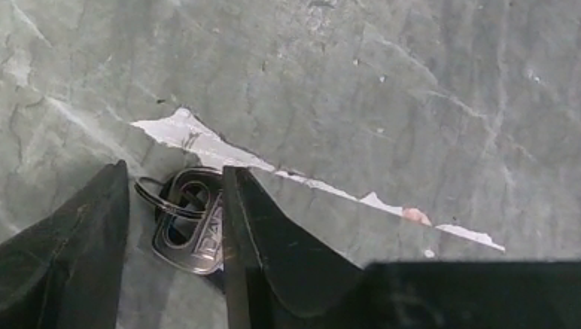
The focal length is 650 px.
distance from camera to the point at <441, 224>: 0.190 metres
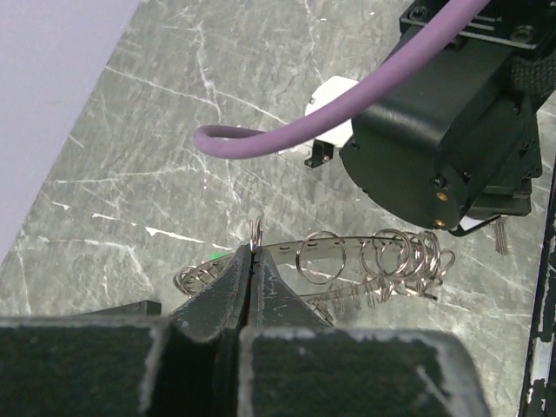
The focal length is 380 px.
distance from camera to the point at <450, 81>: 0.128 metres
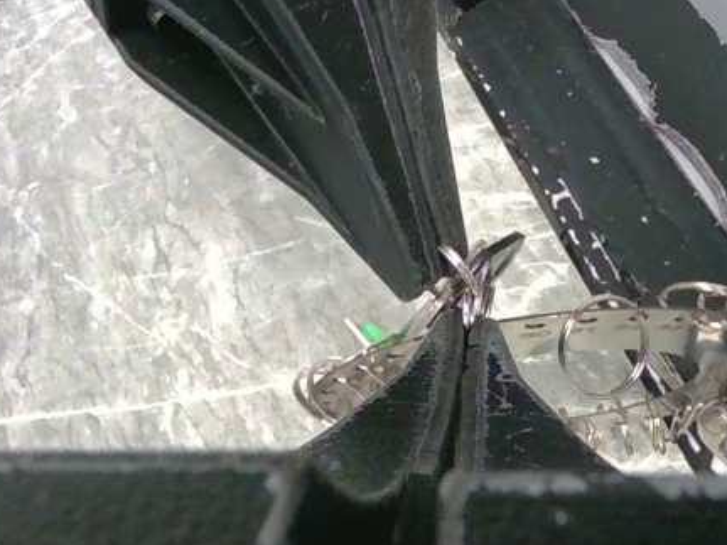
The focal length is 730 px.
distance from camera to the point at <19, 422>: 0.443 metres
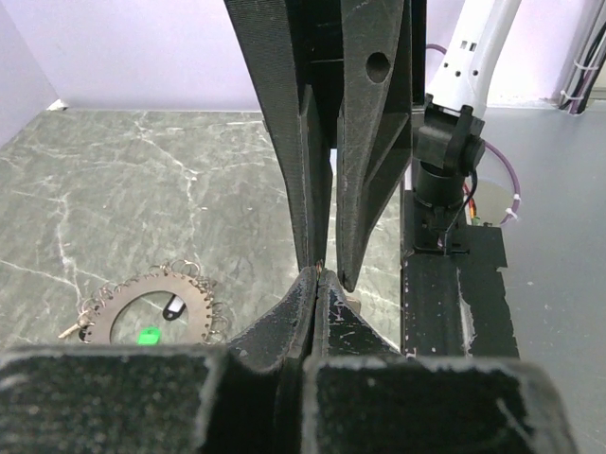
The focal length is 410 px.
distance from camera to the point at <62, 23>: 0.771 metres
